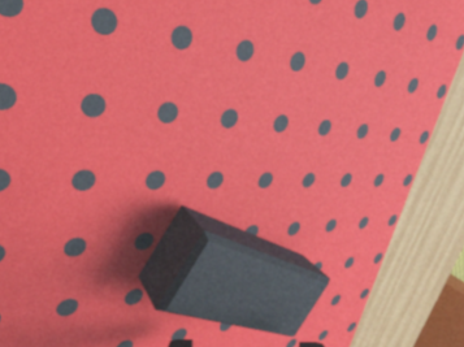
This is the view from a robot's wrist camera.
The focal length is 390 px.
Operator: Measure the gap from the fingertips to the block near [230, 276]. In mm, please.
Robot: 26
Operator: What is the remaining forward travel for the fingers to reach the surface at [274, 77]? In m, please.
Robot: 0.018
